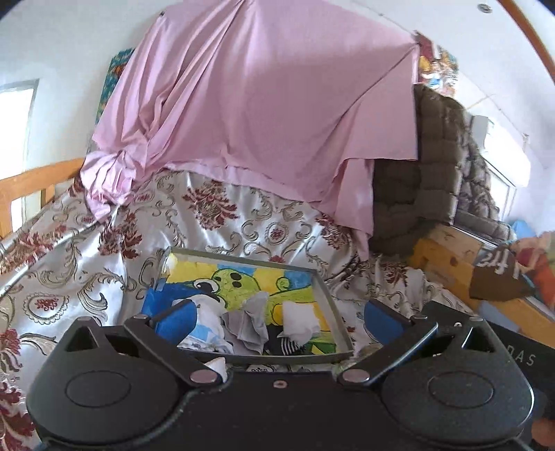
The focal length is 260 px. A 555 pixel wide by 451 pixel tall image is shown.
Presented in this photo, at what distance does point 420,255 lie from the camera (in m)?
0.750

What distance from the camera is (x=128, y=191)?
2.182 feet

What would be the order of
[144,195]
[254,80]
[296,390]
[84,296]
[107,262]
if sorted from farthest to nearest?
[254,80], [144,195], [107,262], [84,296], [296,390]

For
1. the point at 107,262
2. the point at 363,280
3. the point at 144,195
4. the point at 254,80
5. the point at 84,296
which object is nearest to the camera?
the point at 84,296

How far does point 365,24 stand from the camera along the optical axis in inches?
35.71

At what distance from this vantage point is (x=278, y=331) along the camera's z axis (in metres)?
0.435

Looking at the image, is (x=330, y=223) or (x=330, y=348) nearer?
(x=330, y=348)

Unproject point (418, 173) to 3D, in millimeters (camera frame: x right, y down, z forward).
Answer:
(449, -218, 744)

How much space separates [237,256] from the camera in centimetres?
56.1

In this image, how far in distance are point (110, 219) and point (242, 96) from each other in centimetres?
68.1

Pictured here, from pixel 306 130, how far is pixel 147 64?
0.736 m

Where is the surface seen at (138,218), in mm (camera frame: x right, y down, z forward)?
(-336, -51, 546)

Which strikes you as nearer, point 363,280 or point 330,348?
point 330,348

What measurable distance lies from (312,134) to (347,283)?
2.051 ft

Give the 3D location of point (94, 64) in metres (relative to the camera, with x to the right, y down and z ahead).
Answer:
(-0.865, -0.814, 0.751)

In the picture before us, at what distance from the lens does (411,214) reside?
748 millimetres

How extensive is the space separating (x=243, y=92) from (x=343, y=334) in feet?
2.950

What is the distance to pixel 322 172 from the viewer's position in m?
1.003

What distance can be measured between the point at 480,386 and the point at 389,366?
28 millimetres

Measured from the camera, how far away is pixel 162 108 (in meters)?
0.840

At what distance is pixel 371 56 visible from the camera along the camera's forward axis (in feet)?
3.134

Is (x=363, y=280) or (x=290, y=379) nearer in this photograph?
(x=290, y=379)

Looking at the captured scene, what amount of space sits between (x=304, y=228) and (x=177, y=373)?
64.0 centimetres
